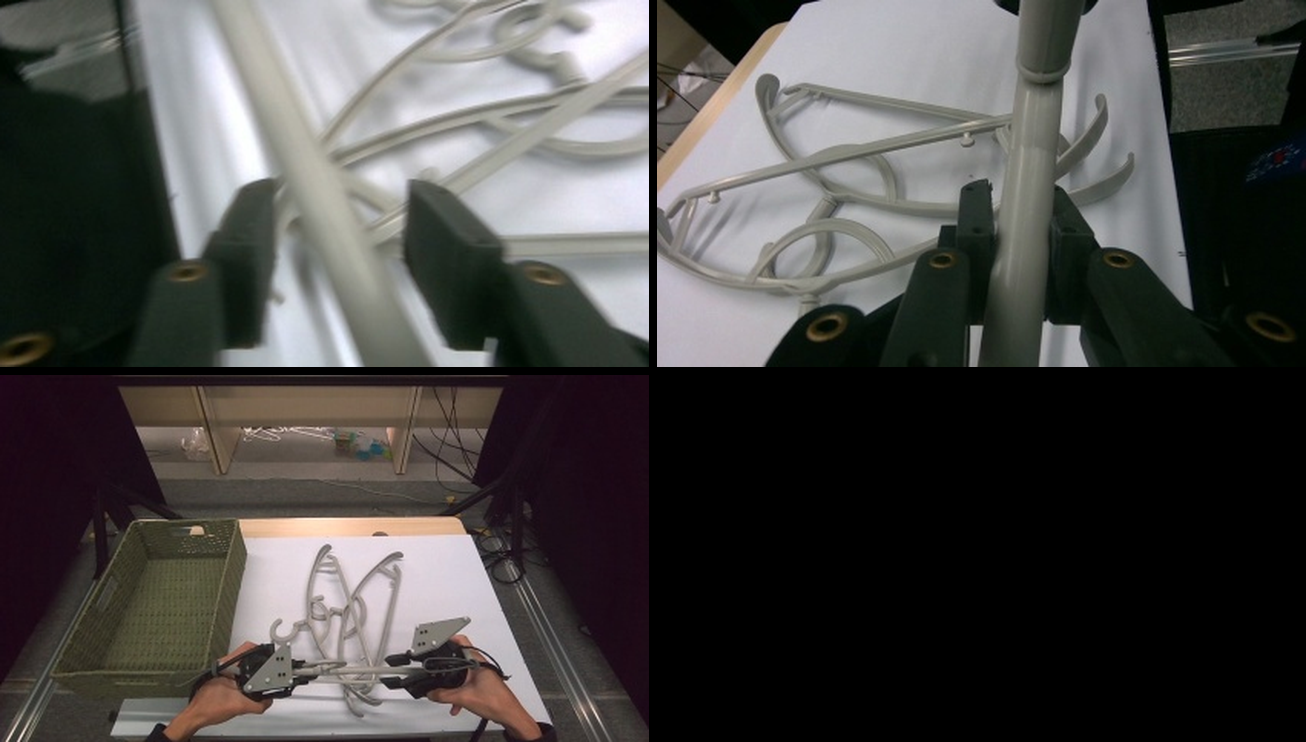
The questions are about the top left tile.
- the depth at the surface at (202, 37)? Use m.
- 0.292 m
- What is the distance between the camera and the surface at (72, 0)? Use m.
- 1.285 m
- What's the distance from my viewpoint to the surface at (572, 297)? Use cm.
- 6.4 cm
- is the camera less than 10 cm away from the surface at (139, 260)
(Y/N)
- N
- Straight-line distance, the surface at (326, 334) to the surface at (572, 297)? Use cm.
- 14.1 cm
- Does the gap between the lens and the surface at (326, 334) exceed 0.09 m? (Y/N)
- Y
